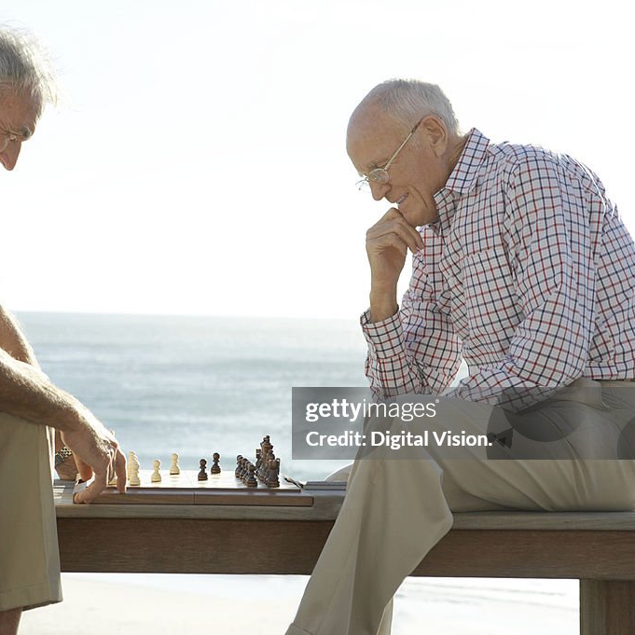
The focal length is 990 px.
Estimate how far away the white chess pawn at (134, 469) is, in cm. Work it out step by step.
Edge pixels: (132, 451), (134, 486)
Actual span ≈ 8.9 cm
Span in the image = √((134 - 132)² + (486 - 451)²) = 35 px
Depth = focal length · actual span / span in the image = 990 · 8.9 / 35 = 251.7 cm
